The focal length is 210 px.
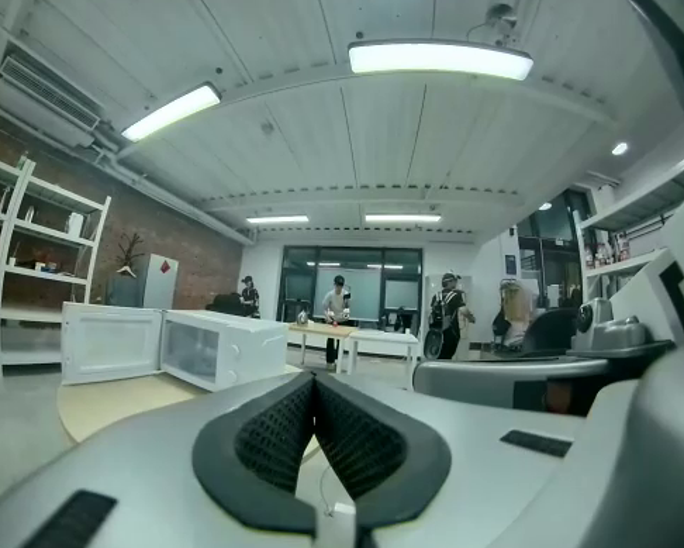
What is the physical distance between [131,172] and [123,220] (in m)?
0.749

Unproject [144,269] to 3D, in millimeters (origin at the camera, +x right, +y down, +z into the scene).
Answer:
(-2620, -47, 2122)

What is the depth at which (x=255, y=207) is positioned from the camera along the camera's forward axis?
393.8cm

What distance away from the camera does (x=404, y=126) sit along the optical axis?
1914 millimetres

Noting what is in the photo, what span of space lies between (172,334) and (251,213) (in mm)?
4006

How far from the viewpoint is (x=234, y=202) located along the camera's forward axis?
3443mm

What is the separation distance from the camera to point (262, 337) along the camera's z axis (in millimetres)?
622

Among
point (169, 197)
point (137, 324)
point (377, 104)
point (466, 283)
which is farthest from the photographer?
point (466, 283)

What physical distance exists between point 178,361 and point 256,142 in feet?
8.116

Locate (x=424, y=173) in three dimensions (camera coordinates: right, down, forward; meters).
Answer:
(1.151, -1.352, 2.709)

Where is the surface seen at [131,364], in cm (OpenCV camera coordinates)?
(-71.6, 32.5, 49.3)

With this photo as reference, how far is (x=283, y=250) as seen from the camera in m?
5.385

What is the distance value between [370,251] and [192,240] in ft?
13.227

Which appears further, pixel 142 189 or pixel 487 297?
pixel 487 297

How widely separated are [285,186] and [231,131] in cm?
130.7

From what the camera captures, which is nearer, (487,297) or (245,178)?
(245,178)

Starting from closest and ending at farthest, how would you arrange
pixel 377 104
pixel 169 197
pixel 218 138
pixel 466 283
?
pixel 377 104, pixel 218 138, pixel 169 197, pixel 466 283

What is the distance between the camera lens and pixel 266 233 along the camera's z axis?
533.1 centimetres

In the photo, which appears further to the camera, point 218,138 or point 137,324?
point 218,138

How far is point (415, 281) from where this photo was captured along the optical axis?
16.377 feet

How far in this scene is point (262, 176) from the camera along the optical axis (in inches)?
112.84

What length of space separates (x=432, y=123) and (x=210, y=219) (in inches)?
153.00

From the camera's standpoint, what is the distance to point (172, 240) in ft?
10.077
